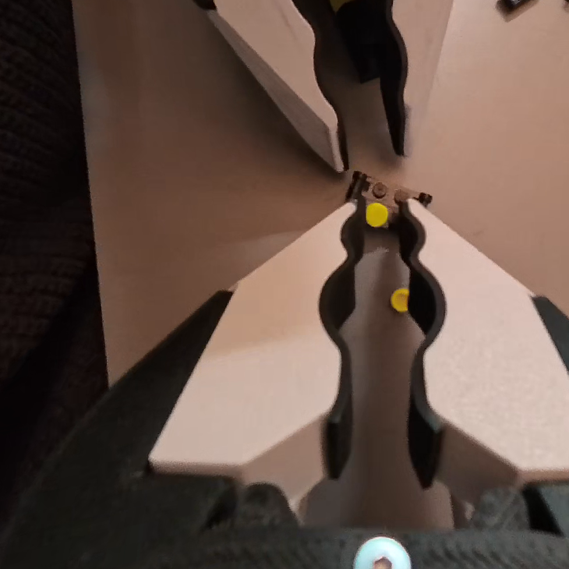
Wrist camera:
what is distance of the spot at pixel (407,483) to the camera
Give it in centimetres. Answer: 15.9 cm.
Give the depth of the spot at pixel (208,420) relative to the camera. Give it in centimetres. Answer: 7.5 cm.
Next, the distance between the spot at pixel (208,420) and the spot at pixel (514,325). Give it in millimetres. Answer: 54 mm.
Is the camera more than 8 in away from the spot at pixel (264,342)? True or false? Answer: False.
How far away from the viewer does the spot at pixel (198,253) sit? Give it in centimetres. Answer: 17.2 cm.
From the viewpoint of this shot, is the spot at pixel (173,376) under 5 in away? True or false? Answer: True.
